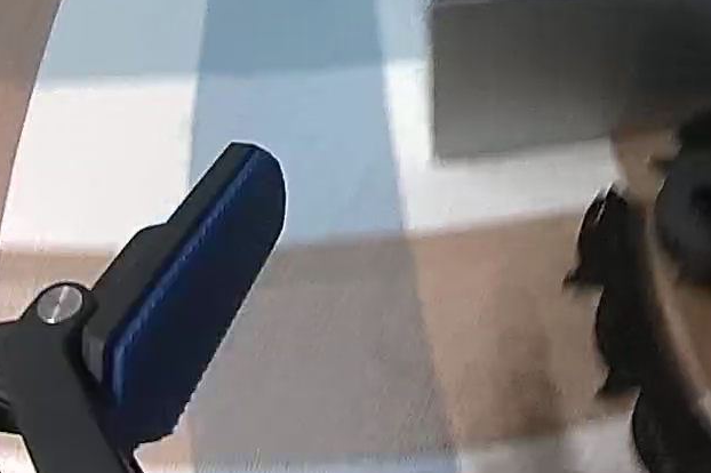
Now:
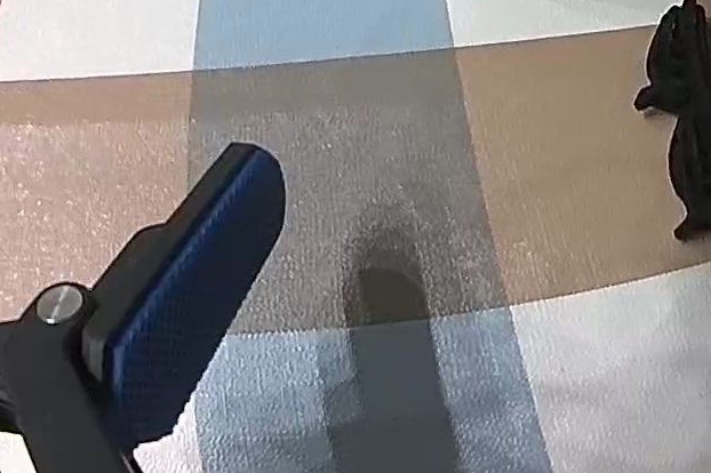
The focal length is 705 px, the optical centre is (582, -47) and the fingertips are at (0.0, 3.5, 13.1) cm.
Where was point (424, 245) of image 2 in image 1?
[382, 401]
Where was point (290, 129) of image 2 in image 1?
[267, 302]
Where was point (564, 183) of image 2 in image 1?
[502, 349]
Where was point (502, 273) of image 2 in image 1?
[449, 424]
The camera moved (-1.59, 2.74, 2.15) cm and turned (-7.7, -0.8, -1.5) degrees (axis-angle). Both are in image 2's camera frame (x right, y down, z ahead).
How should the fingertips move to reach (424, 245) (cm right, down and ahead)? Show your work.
Same point in image 1: (382, 401)
Lens distortion: too large to triangulate
Estimated depth ≈ 12.8 cm
Right of the camera ≈ -3.1 cm
Down from the camera ≈ 5.7 cm
Offset = (right, down, depth) − fingertips = (-3.1, 5.7, 12.8) − (0.0, 3.5, 13.1) = (-3.1, 2.2, -0.3) cm
If I closed now, would that point be between the fingertips? no
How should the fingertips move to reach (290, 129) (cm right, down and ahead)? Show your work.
Same point in image 1: (267, 302)
Lens distortion: too large to triangulate
Estimated depth ≈ 13.9 cm
Right of the camera ≈ -6.3 cm
Down from the camera ≈ 3.8 cm
Offset = (right, down, depth) − fingertips = (-6.3, 3.8, 13.9) − (0.0, 3.5, 13.1) = (-6.3, 0.3, 0.8) cm
If I closed now, would that point be between the fingertips? no
